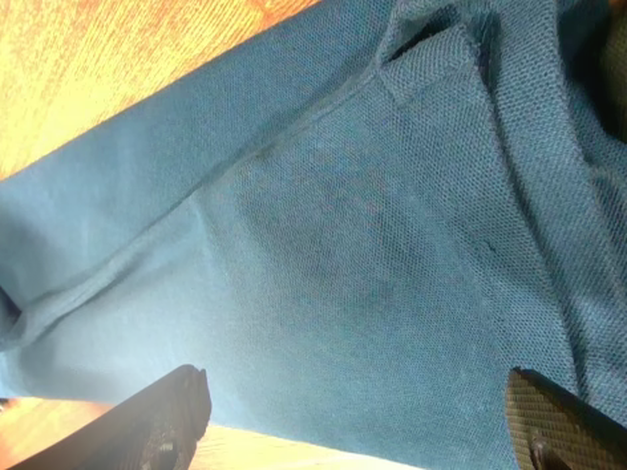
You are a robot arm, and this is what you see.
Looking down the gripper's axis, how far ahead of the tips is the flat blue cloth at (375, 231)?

roughly 6.3 cm

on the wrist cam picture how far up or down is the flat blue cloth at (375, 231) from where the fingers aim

up 0.9 cm

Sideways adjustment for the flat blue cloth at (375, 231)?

right 0.6 cm

